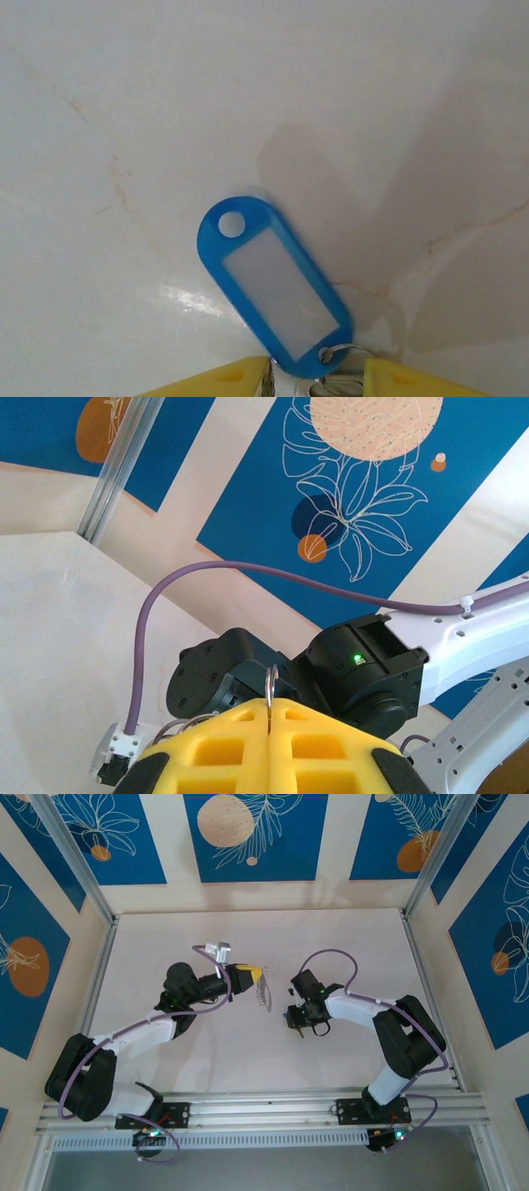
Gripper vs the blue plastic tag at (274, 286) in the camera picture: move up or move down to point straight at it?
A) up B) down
A) up
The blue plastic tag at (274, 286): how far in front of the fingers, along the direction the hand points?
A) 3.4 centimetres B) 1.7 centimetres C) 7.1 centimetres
B) 1.7 centimetres
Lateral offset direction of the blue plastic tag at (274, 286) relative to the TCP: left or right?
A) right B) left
B) left
